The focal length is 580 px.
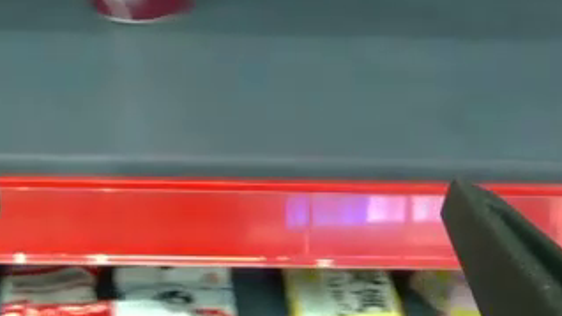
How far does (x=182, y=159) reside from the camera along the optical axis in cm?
24.0

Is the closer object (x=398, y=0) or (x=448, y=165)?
(x=448, y=165)

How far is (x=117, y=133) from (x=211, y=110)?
0.046m

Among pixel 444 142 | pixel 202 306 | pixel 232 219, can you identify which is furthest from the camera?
pixel 202 306

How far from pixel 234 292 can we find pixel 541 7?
408 millimetres

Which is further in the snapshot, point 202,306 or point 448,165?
point 202,306

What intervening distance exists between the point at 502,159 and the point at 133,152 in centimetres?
15.5

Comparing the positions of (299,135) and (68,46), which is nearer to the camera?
(299,135)

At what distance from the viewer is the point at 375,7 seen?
0.381m

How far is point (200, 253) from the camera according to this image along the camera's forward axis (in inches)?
9.60

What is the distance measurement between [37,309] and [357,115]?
434 mm

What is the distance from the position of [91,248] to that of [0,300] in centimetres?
42.9

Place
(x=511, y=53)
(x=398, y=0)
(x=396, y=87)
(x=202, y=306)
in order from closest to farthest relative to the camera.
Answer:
(x=396, y=87) → (x=511, y=53) → (x=398, y=0) → (x=202, y=306)

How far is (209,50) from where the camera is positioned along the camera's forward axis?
0.321 m

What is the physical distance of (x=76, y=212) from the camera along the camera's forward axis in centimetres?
23.0

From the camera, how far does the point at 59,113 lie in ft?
0.851

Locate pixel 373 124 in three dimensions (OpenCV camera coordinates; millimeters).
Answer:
(41, -14, 279)

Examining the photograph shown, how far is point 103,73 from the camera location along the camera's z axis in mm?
293

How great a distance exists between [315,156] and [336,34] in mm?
120

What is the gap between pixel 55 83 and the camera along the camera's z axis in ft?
0.916

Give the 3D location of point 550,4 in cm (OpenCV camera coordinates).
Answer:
(16.2, -9.2, 40.7)

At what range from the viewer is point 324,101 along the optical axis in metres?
0.290

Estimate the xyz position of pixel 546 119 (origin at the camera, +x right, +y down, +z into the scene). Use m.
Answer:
(0.121, -0.016, 0.299)
